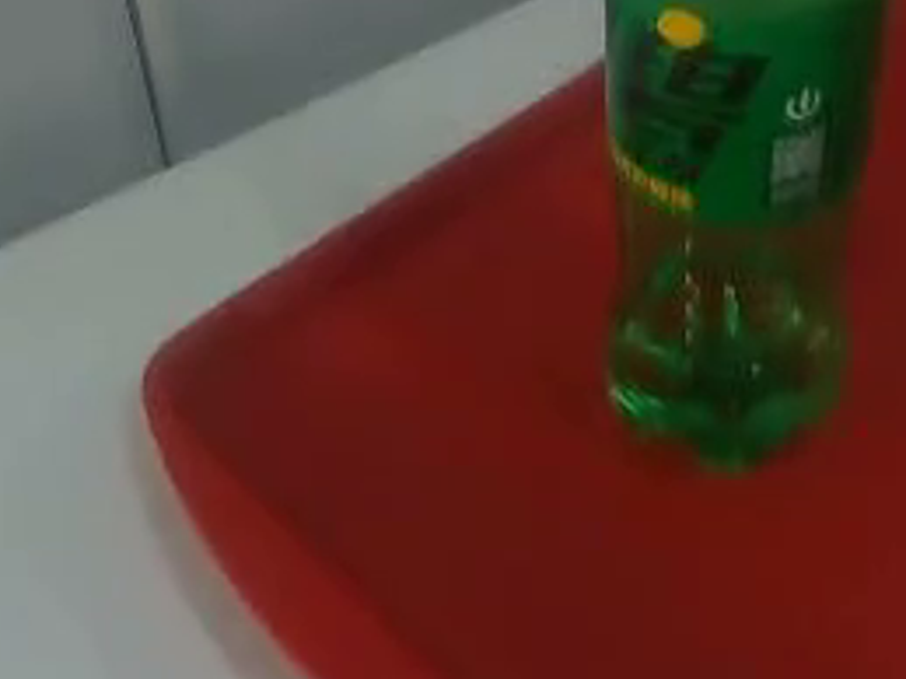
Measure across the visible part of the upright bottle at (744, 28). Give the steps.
Real size ≈ 6.0 cm
Opposite edges: (606, 11), (884, 46)
Size in pixels = √((884 - 606)² + (46 - 11)²) = 280 px
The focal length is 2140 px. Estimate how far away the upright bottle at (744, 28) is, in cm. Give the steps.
Depth = focal length × real size / size in pixels = 2140 × 6.0 / 280 = 45.9 cm
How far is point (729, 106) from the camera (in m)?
0.467
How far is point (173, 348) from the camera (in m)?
0.601
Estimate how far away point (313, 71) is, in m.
0.722
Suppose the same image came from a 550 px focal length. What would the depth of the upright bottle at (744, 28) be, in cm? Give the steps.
Depth = focal length × real size / size in pixels = 550 × 6.0 / 280 = 11.8 cm
